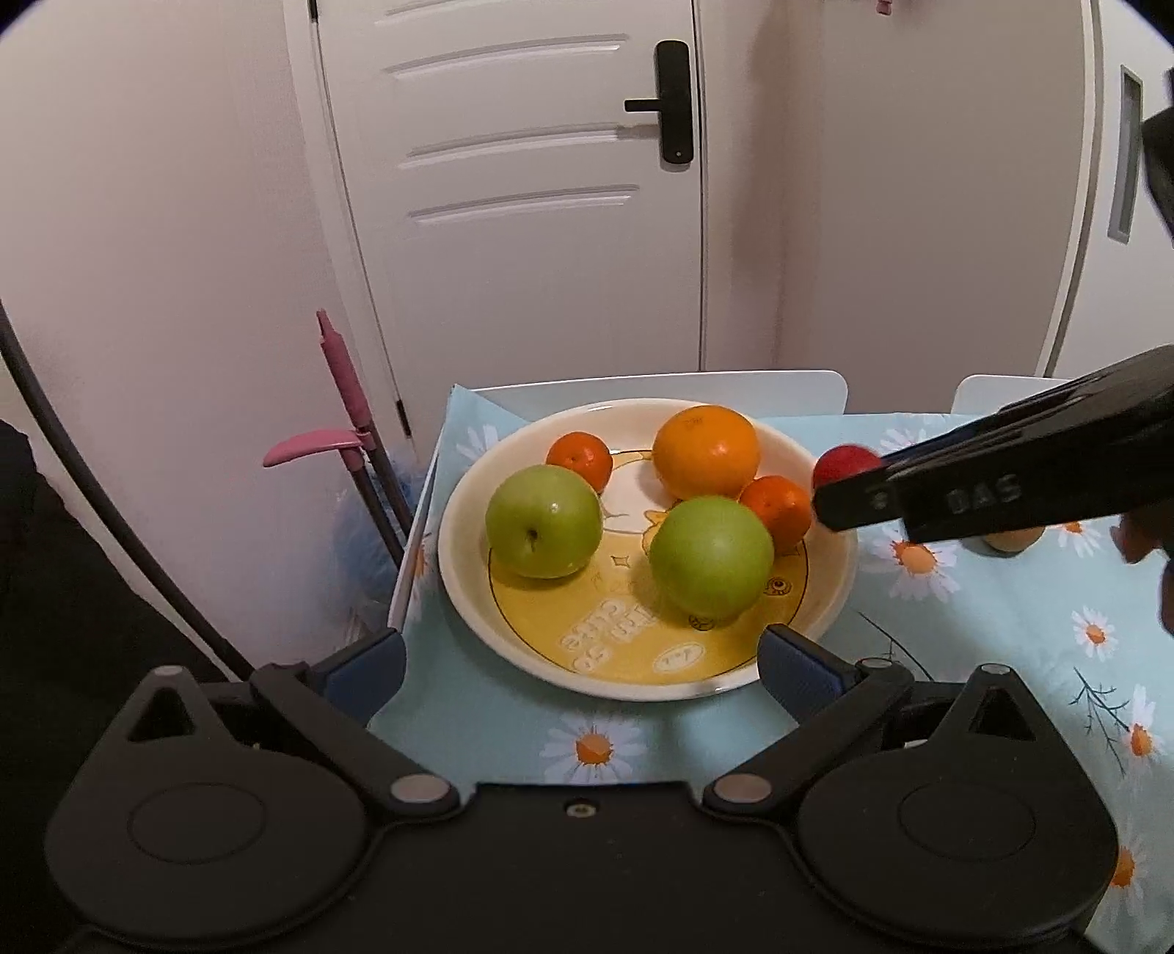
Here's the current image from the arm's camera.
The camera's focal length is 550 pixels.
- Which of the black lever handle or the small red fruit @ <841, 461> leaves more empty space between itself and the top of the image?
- The small red fruit.
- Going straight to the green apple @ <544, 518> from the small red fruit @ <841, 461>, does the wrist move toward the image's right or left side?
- Left.
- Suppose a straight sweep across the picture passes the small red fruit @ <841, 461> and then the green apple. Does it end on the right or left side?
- Left.
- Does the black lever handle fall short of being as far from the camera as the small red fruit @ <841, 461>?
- No.
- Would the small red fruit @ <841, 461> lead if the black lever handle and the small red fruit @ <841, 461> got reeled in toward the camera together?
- Yes.
